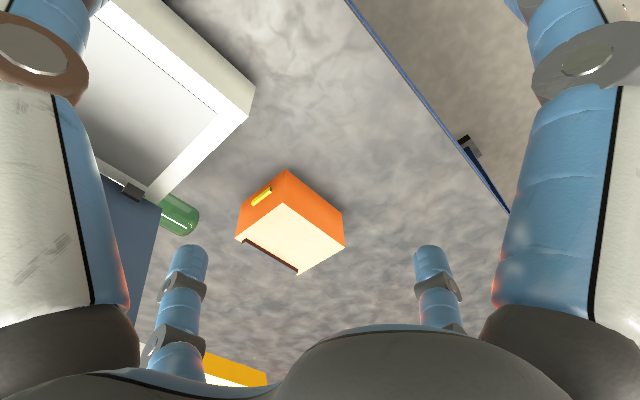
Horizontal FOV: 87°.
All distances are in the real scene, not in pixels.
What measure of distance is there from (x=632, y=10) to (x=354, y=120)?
4.478 ft

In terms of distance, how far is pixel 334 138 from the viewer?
50.3cm

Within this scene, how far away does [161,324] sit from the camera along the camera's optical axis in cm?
16.2

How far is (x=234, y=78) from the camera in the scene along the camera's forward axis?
411 mm

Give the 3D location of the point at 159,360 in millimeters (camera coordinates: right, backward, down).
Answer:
(-68, -141, 68)

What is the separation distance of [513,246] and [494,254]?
2.397 ft

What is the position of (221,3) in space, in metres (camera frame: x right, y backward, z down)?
(-0.111, -0.379, -0.222)

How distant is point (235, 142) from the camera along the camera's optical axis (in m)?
0.503

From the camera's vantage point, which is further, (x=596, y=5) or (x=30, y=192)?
(x=596, y=5)

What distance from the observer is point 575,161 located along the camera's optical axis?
6.0 centimetres

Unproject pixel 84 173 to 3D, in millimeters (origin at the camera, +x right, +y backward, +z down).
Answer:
(-44, -63, -5)

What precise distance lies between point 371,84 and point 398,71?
0.039 metres

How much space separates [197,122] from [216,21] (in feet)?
0.395

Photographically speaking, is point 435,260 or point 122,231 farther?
point 122,231

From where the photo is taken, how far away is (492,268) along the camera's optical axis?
737 millimetres

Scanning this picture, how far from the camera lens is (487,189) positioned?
1.903 ft

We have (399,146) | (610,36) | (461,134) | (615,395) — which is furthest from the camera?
(461,134)

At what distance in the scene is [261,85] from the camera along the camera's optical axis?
0.445 metres

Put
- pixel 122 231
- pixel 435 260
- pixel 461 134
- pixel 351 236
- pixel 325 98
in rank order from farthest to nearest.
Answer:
pixel 461 134, pixel 351 236, pixel 325 98, pixel 122 231, pixel 435 260

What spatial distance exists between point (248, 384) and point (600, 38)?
1.318ft

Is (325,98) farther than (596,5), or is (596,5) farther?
(325,98)

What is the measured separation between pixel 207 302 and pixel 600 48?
844 millimetres

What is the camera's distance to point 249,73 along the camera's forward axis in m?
0.433
